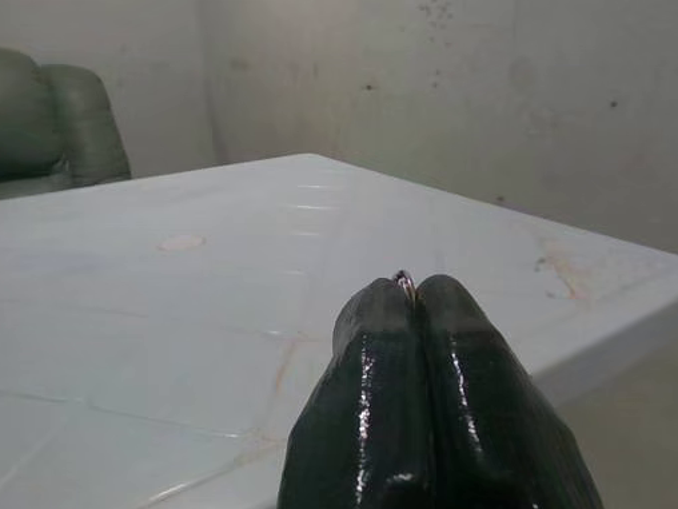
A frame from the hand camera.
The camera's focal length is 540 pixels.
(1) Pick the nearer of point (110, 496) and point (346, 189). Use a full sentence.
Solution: For point (110, 496) versus point (346, 189), closer to the camera is point (110, 496).
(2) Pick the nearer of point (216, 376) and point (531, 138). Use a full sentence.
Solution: For point (216, 376) versus point (531, 138), closer to the camera is point (216, 376).
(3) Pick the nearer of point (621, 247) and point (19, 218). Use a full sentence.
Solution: For point (621, 247) versus point (19, 218), closer to the camera is point (621, 247).
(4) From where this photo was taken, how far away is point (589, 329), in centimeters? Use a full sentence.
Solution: Point (589, 329) lies at roughly 37.2 centimetres from the camera.
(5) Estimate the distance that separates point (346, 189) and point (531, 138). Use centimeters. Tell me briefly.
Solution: Straight-line distance, point (346, 189) to point (531, 138): 32.8 centimetres.
